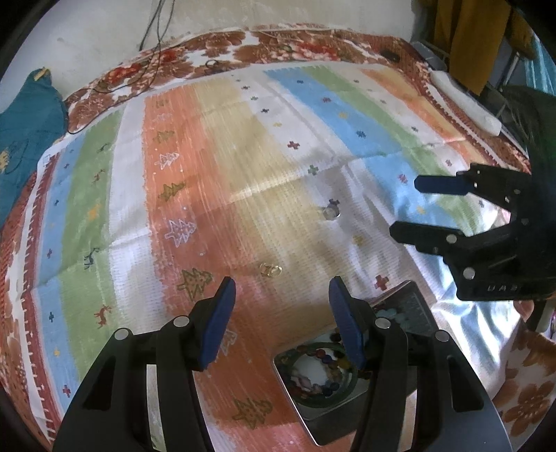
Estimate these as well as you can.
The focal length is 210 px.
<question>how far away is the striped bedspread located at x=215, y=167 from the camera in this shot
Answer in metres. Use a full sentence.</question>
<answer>The striped bedspread located at x=215, y=167 is at a depth of 0.285 metres.</answer>
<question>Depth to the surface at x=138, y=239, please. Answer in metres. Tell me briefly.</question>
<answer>The depth of the surface at x=138, y=239 is 0.225 metres.</answer>
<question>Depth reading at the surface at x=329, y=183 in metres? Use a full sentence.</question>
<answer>The surface at x=329, y=183 has a depth from the camera of 0.282 metres.</answer>
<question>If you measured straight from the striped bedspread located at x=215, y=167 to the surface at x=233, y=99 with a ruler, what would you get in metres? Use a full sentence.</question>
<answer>The distance separating the striped bedspread located at x=215, y=167 and the surface at x=233, y=99 is roughly 0.198 metres.</answer>
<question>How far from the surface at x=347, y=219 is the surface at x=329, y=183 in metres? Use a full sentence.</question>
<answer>distance from the surface at x=329, y=183 to the surface at x=347, y=219 is roughly 0.057 metres</answer>
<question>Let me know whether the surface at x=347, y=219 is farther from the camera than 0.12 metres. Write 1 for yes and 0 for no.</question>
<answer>1</answer>
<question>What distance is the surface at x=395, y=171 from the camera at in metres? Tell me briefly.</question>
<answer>The scene depth at the surface at x=395, y=171 is 0.308 metres.</answer>
